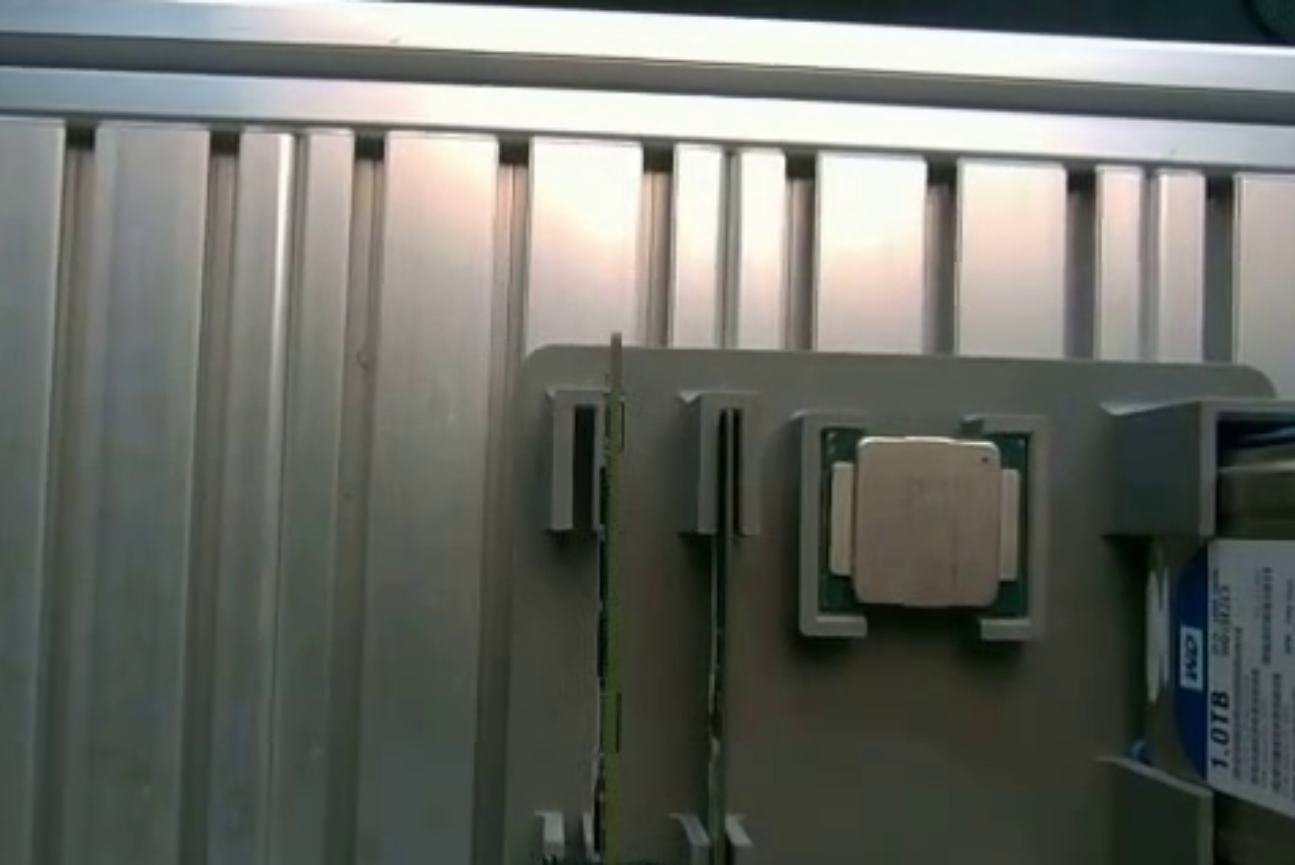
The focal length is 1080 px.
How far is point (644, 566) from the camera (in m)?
0.28
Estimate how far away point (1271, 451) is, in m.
0.24
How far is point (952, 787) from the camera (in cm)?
28.5
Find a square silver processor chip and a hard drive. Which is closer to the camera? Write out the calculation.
Square silver processor chip: pixel (928, 495), depth ≈ 27.3 cm
Hard drive: pixel (1293, 669), depth ≈ 22.8 cm
Comparison: 22.8 < 27.3
Closer: hard drive
